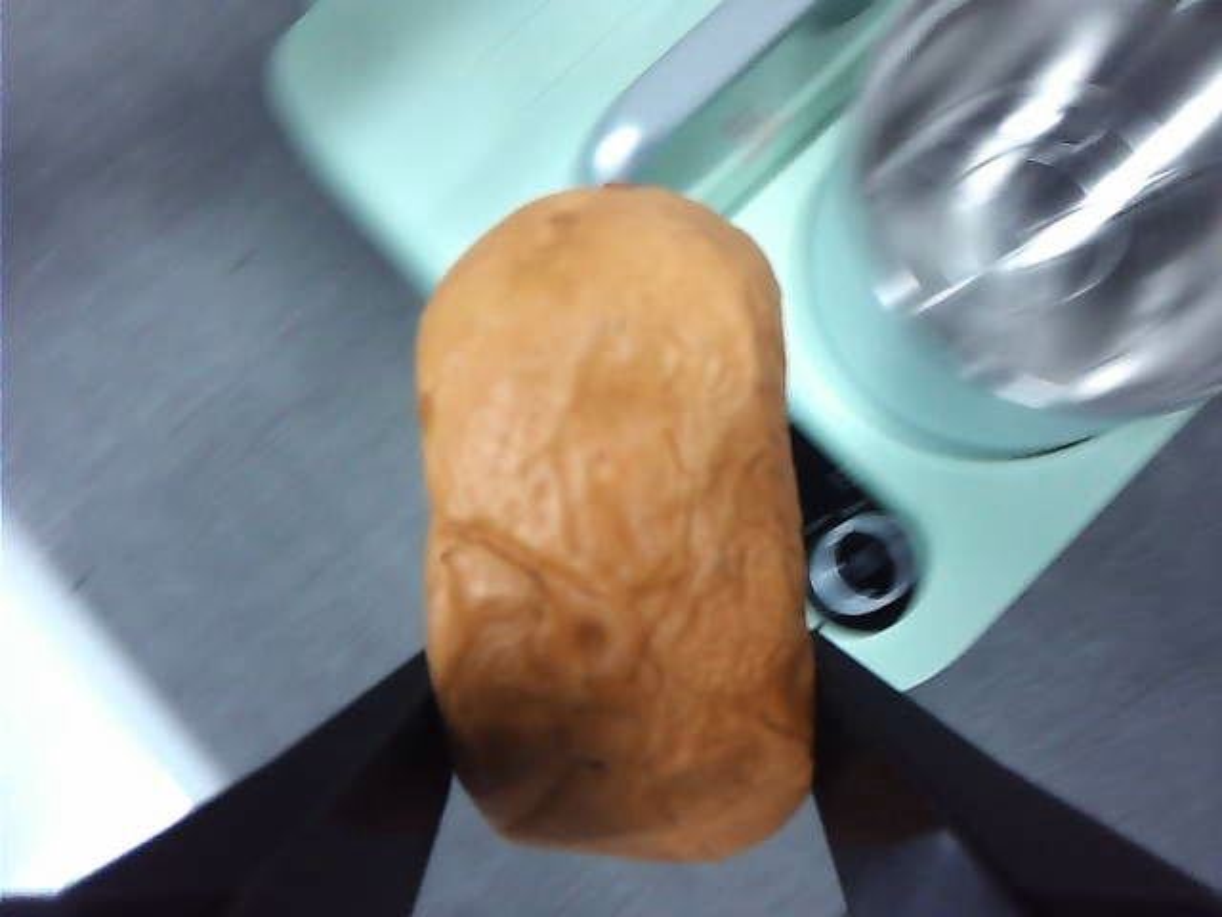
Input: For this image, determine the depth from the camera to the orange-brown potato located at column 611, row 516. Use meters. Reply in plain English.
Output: The orange-brown potato located at column 611, row 516 lies at roughly 0.095 m from the camera.
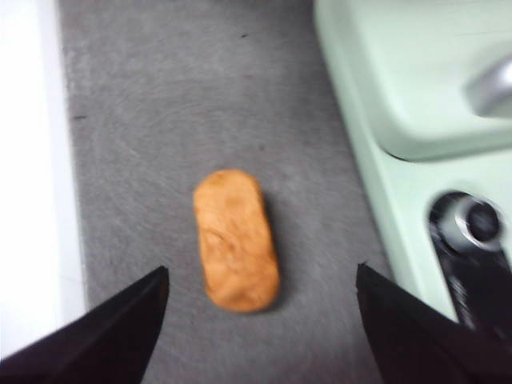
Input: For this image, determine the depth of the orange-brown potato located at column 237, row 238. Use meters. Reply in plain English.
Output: The orange-brown potato located at column 237, row 238 lies at roughly 0.226 m from the camera.
